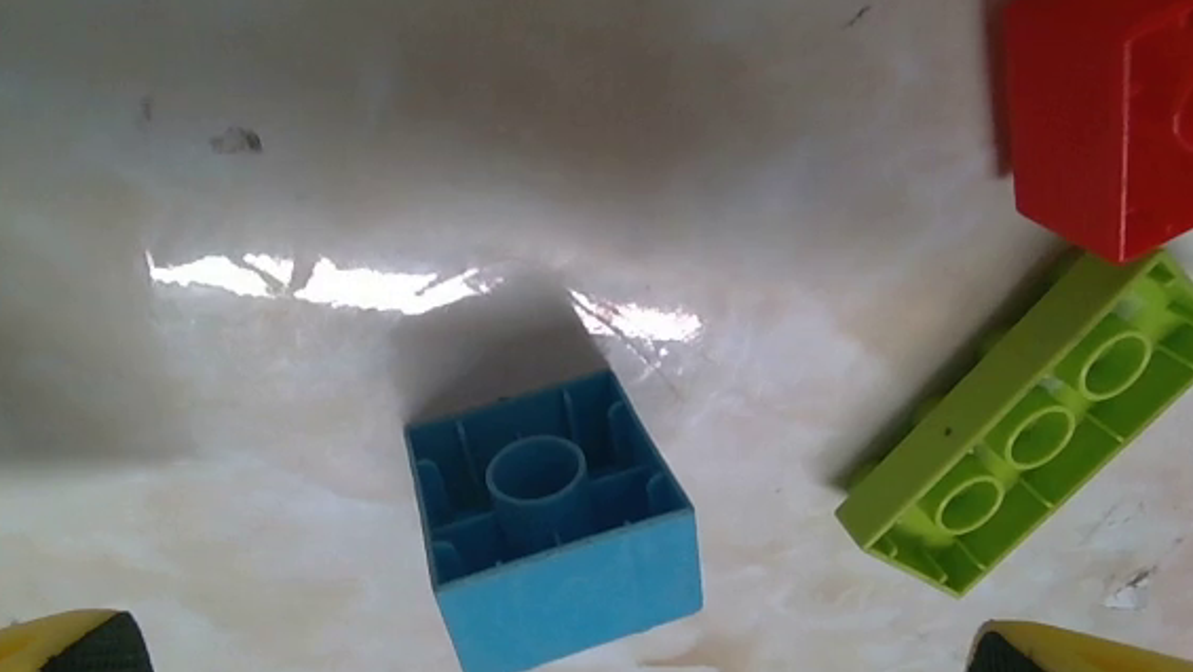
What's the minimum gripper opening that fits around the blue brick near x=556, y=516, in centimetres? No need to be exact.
Something like 3 cm.
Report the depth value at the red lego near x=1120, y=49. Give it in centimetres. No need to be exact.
9 cm.
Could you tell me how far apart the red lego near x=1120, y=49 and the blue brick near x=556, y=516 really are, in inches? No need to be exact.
Looks like 3 in.
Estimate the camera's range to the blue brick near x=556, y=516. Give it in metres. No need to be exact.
0.10 m from the camera.
